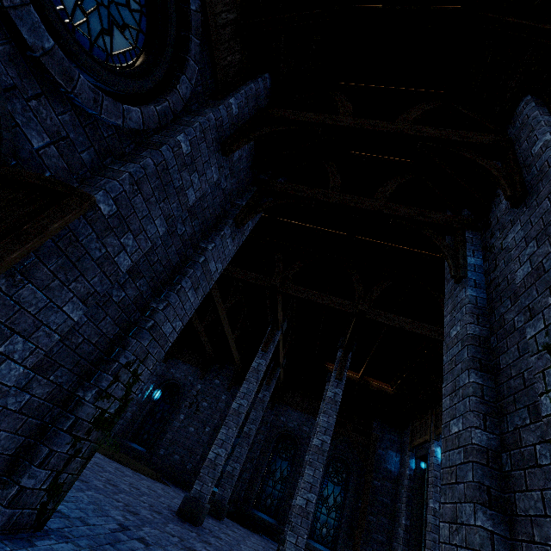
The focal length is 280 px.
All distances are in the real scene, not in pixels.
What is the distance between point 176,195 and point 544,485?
5.06 meters

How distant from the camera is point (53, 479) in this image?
3.31m

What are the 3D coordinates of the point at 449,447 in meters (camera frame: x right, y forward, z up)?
(2.26, 3.57, -2.23)

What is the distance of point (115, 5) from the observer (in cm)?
309

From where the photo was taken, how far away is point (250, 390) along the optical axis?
10.2 meters

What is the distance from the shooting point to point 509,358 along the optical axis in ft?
11.1

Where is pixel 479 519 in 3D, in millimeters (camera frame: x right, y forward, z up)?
(2006, 2703, -2395)

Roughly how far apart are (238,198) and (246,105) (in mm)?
1888

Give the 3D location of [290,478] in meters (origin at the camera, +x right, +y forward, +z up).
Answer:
(0.80, 14.64, -10.77)

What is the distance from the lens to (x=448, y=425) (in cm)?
375

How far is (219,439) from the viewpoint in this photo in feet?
30.1

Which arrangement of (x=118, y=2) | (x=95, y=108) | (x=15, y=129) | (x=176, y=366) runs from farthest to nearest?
(x=176, y=366), (x=118, y=2), (x=95, y=108), (x=15, y=129)

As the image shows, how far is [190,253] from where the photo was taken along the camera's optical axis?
17.0ft

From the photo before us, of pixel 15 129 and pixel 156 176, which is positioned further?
pixel 156 176

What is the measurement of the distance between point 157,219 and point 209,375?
16.7 meters

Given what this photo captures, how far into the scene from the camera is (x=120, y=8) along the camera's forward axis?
3.14 m

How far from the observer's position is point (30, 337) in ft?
8.55

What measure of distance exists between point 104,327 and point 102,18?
11.9 ft

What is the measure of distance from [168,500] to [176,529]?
3.68 metres

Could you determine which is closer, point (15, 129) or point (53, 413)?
point (15, 129)

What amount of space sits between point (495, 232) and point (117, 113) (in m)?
5.87

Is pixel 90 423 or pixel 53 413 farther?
pixel 90 423

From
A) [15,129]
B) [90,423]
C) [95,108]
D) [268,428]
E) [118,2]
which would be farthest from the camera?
[268,428]
